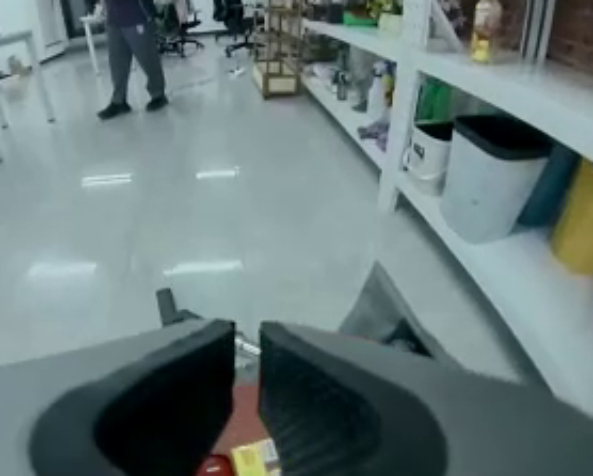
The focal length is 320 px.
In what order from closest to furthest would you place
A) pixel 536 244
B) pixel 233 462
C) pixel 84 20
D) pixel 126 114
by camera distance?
pixel 233 462
pixel 536 244
pixel 126 114
pixel 84 20

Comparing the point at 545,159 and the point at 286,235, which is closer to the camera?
the point at 545,159

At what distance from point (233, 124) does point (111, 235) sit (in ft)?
3.752

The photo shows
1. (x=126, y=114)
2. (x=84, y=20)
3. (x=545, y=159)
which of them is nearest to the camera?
(x=545, y=159)

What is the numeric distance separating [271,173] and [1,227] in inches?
50.35

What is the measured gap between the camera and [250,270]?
104.3 centimetres

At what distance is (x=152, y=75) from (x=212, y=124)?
2.404 ft

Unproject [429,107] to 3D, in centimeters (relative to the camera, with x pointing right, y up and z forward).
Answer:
(65.1, 58.9, 141.9)

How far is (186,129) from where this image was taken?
1884 mm

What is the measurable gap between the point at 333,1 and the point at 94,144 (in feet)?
6.688

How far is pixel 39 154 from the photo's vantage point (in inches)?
62.73

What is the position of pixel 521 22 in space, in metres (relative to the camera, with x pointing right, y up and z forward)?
(0.982, 0.824, 1.036)

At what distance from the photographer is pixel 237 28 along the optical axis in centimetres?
385.4

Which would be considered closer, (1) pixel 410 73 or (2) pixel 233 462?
(2) pixel 233 462

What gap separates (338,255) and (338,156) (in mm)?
699

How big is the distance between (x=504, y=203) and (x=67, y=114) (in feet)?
9.708

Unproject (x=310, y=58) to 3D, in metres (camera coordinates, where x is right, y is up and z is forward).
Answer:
(0.145, 1.406, 2.306)

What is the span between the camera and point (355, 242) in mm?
1158

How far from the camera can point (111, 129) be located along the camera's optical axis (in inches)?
74.37

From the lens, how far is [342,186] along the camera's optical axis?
4.668 ft

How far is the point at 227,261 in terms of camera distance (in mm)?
1066

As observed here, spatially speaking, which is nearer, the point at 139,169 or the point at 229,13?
the point at 139,169

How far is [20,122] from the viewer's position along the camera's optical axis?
2009 millimetres
